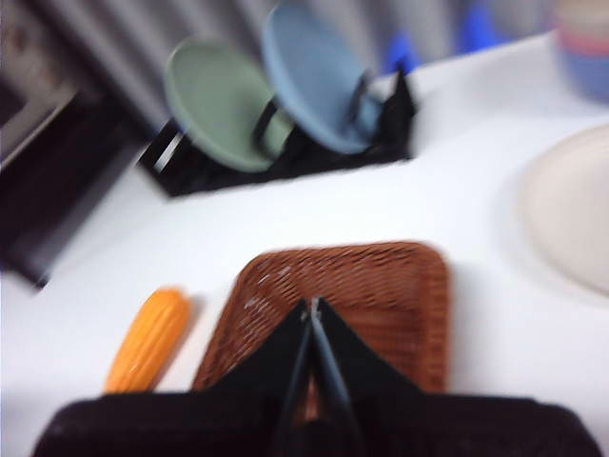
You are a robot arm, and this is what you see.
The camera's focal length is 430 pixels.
<question>Say the depth of the basket at <352, 305>.
A. 0.402 m
B. 0.591 m
C. 0.273 m
D. 0.185 m</question>
<answer>A</answer>
<question>What's the camera's distance to the orange-yellow corn at <147, 339>?
A. 2.081 m
B. 0.431 m
C. 0.947 m</question>
<answer>B</answer>
<question>What up/down adjustment of the end effector, in its own frame, centers it on the orange-yellow corn at <147, 339>?
A. up 0.189 m
B. down 0.189 m</question>
<answer>B</answer>
<question>Horizontal alignment with the orange-yellow corn at <147, 339> requires moving which way, left or right?
A. left
B. right</question>
<answer>A</answer>
<question>Q: lateral offset of the basket at <352, 305> from the end effector's fingertips.
A. left 0.038 m
B. right 0.038 m</question>
<answer>B</answer>
